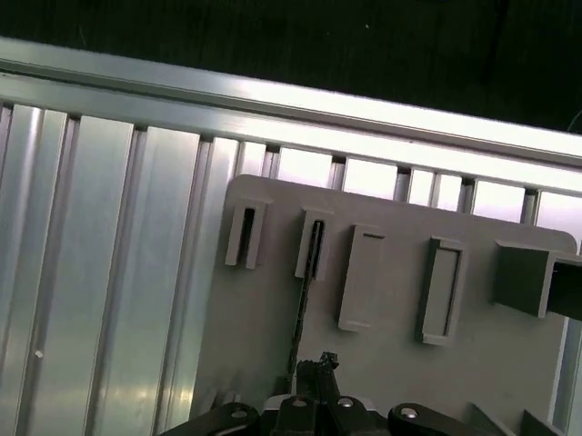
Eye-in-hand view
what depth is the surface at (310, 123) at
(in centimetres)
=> About 21.3 cm.
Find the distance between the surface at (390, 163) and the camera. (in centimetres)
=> The camera is 21.4 cm from the surface at (390, 163).
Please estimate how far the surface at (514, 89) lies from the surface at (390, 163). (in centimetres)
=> 108.0 cm or so.
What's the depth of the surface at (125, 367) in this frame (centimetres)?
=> The surface at (125, 367) sits about 21.2 cm away.
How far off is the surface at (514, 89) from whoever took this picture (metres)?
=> Roughly 1.042 m from the viewpoint.
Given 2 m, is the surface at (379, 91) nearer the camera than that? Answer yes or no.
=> Yes.
